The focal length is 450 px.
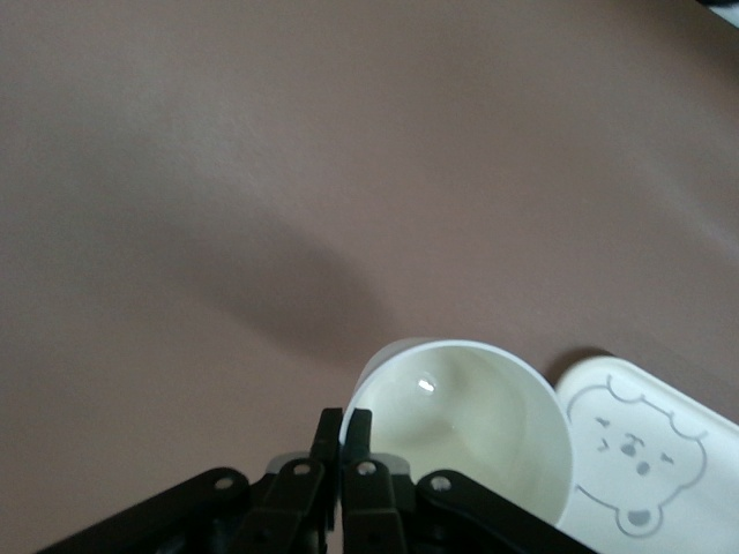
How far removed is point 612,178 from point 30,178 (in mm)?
405

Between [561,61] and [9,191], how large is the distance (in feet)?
1.293

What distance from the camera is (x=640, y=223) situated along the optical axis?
30.2 cm

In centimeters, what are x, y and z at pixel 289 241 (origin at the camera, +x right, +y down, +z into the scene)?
(-5.8, -2.8, 31.0)

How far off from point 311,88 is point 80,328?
0.772 ft

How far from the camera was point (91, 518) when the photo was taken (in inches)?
12.70

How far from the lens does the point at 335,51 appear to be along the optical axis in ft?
0.996

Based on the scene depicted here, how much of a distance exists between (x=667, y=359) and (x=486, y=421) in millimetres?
194

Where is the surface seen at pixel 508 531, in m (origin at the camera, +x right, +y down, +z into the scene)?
(0.028, 0.052, 0.093)

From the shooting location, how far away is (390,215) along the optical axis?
1.007 ft

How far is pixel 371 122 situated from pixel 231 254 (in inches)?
5.21

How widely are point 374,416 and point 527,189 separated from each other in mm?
189

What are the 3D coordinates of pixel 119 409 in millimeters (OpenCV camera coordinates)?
(-182, 91, 319)

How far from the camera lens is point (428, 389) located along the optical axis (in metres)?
0.210

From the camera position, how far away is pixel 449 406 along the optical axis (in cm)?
20.6

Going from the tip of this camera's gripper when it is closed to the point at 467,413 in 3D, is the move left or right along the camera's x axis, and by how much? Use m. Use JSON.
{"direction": "right", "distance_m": 0.052}

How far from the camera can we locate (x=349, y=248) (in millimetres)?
309

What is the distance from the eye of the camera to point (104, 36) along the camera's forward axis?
1.011 feet

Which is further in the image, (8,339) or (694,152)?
(8,339)

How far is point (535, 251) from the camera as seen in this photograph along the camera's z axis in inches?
12.00

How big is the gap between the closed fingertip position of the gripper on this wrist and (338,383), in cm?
15.0

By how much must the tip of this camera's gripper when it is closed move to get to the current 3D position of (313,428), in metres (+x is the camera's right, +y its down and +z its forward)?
(-0.032, 0.041, 0.151)

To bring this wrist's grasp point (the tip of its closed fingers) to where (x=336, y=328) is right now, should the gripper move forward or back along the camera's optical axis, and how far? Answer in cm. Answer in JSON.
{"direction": "forward", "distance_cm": 14.7}
